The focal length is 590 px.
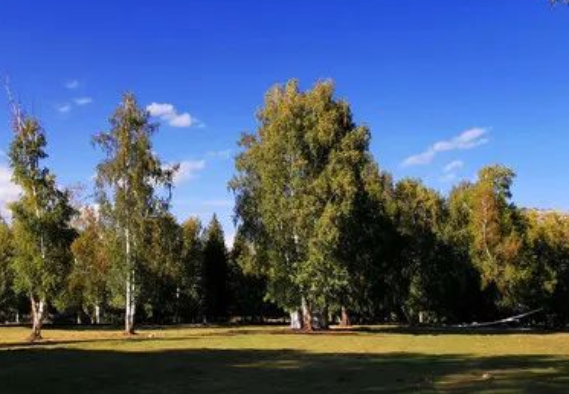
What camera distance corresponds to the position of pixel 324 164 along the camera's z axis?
58428 millimetres

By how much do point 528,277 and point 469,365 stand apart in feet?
164

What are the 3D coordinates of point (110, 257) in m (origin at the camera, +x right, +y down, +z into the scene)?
(-17.50, 6.03, 57.28)

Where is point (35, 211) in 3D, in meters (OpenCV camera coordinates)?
(-21.70, 1.33, 48.52)

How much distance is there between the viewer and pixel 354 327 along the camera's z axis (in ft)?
221

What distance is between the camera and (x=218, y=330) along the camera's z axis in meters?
62.2

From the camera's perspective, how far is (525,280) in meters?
73.7

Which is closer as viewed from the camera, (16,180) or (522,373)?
(522,373)

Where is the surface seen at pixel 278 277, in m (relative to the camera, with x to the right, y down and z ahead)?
(-0.89, 7.37, 56.50)

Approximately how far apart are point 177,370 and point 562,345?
93.2 ft

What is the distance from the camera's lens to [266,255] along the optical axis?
5945 centimetres

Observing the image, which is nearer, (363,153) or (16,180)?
(16,180)

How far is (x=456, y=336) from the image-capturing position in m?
53.6

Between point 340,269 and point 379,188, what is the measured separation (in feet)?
70.3

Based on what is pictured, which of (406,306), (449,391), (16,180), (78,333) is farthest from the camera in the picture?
(406,306)

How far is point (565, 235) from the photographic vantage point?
281 feet

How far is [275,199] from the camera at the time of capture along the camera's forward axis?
5682cm

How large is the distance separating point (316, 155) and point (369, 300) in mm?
27777

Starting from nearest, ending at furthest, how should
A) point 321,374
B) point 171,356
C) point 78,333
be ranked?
point 321,374 → point 171,356 → point 78,333

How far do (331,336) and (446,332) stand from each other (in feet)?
53.2

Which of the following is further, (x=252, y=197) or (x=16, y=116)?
(x=252, y=197)

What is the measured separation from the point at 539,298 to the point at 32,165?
61.2m

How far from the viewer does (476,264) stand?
245 ft
